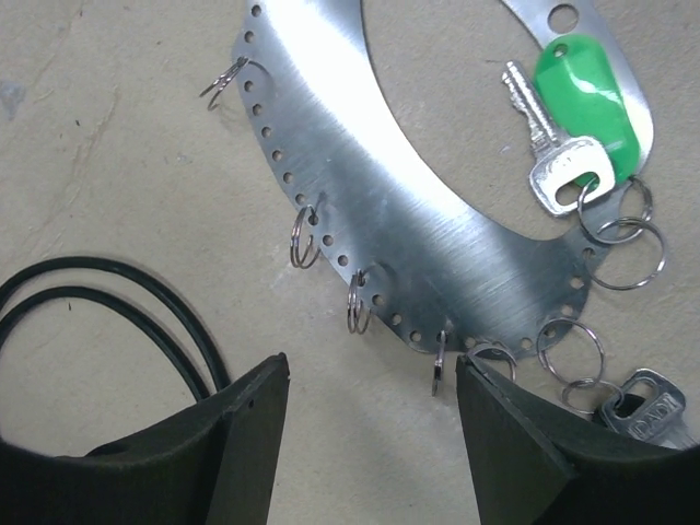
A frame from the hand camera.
From the viewpoint of this photo, the silver key at pixel (553, 159) is 150 mm away.
From the viewpoint of this photo, the surface at (124, 221) is 214 mm away.
From the viewpoint of this photo, the surface at (673, 427) is 145 mm away.
From the viewpoint of this photo, the surface at (32, 369) is 243 mm away.
From the viewpoint of this photo, the surface at (280, 385) is 132 mm away.
From the viewpoint of this photo, the surface at (273, 289) is 192 mm away.
